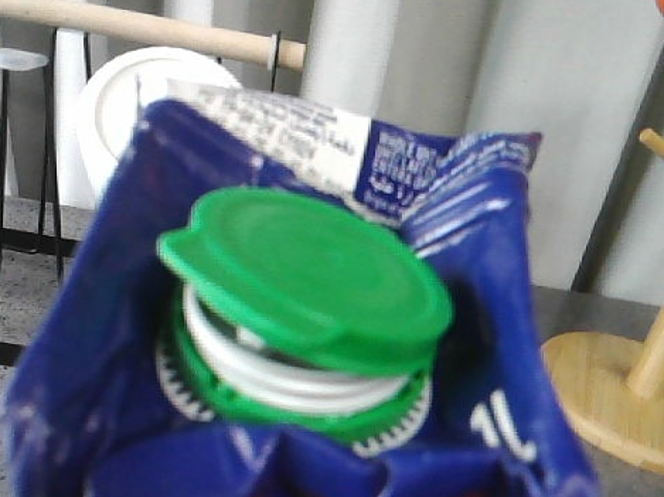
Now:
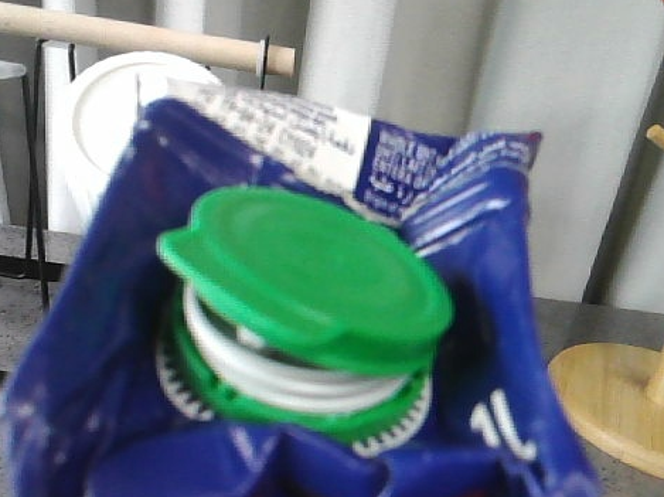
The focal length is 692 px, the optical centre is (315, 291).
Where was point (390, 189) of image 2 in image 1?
moved
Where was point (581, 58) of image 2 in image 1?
[581, 55]
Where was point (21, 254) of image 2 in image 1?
[32, 228]
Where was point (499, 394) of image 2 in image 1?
on the gripper
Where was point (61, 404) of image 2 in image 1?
on the gripper
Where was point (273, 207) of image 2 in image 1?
moved
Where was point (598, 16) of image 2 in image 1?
[599, 14]
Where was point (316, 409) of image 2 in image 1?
moved
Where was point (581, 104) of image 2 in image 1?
[579, 99]
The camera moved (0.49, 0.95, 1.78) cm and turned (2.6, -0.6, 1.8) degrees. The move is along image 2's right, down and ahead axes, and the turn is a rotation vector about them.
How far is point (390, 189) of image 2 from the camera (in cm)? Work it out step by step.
Same point in image 1: it moved, so can't triangulate
Depth: about 9.5 cm
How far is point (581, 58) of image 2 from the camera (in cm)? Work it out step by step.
Same point in image 1: (581, 55)
Lens distortion: small
With the camera's turn undone = (581, 55) rotated by (-2.6, 0.6, -1.8) degrees = (578, 80)
Disparity in y = 80 - 58 = 22 px
Pixels from centre = 80 - 291 = -211 px
Depth = (focal length * move down - pixels from centre * move ahead) / disparity = (692 * 0.95 - (-211) * 1.78) / 22 = (657.4 - (-375.58)) / 22 = 1032.98 / 22 = 47.0 cm
